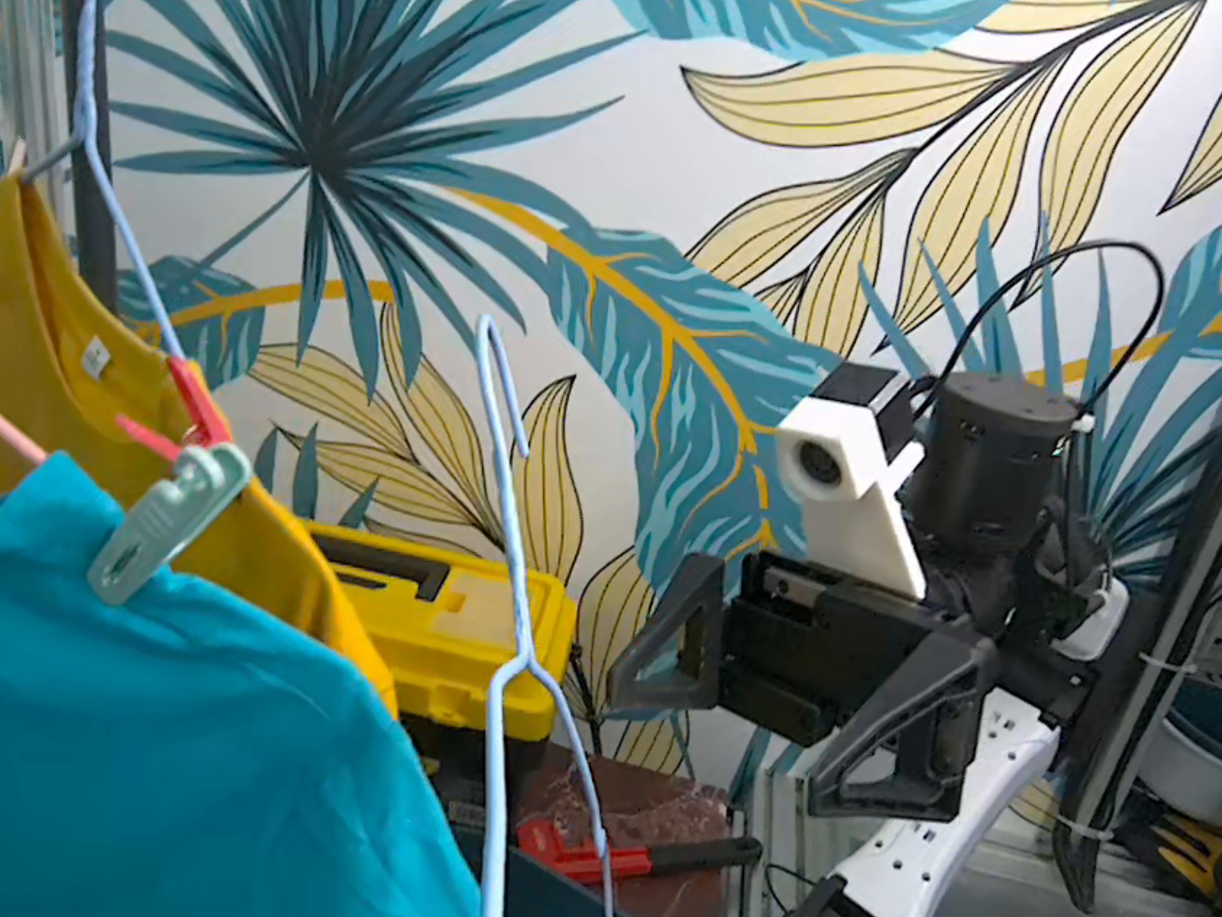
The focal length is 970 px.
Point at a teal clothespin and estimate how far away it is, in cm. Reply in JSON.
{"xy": [204, 483], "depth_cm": 25.2}
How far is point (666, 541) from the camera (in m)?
0.876
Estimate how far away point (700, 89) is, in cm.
72.3
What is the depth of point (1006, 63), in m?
0.682
